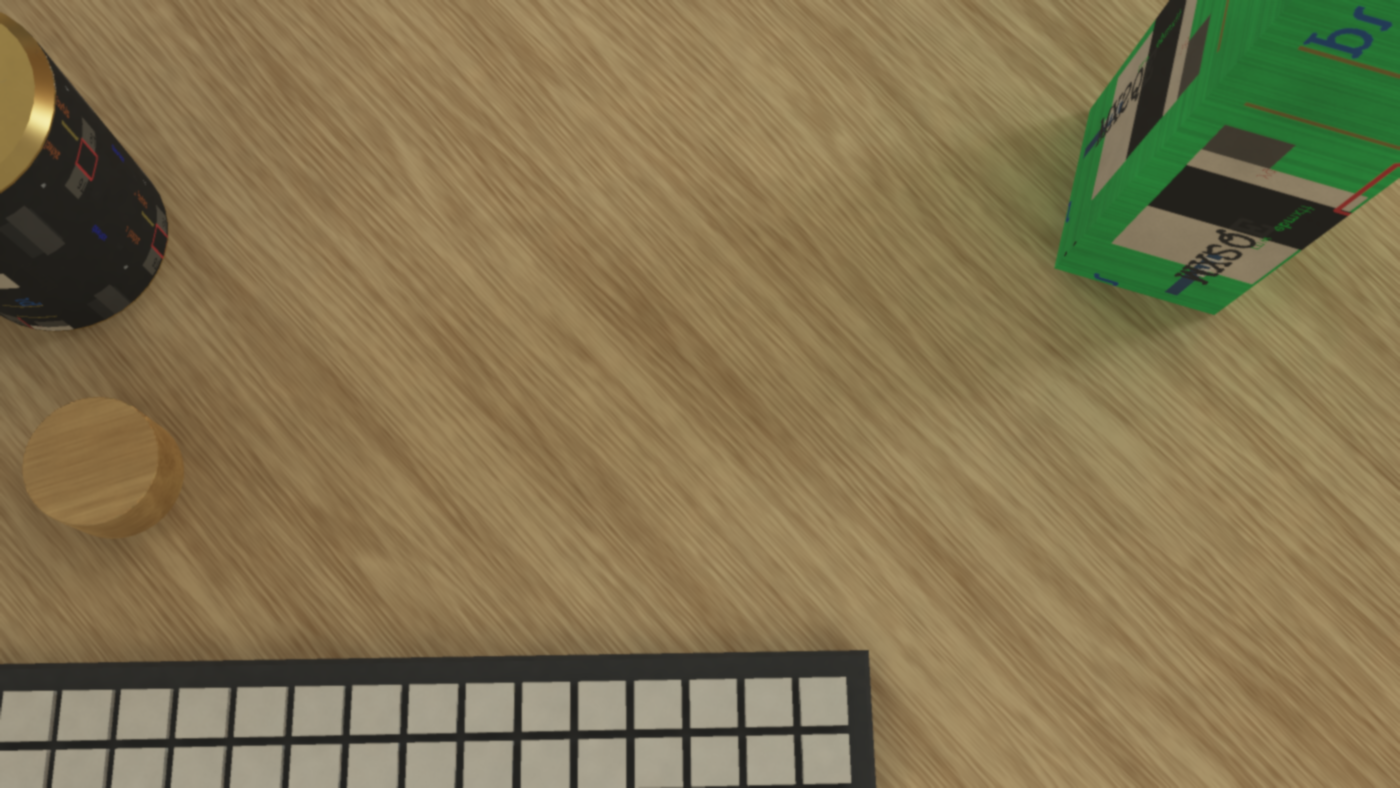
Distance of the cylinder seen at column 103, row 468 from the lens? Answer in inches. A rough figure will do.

17

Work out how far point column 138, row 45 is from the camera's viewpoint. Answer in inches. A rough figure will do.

20

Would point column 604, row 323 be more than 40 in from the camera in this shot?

No

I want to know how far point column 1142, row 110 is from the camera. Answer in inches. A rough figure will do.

17

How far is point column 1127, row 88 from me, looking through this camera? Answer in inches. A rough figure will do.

19

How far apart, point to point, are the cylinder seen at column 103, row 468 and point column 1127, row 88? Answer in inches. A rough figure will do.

15

